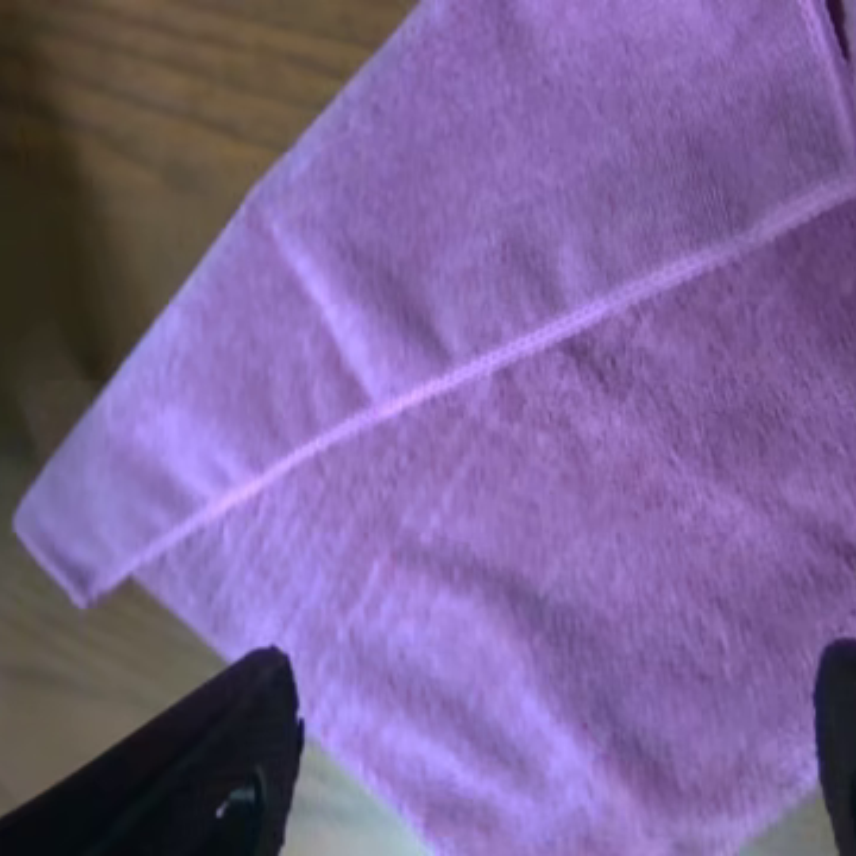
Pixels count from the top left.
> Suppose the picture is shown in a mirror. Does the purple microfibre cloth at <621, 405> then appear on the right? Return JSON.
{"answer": "no"}
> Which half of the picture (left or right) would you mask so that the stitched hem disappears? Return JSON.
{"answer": "right"}
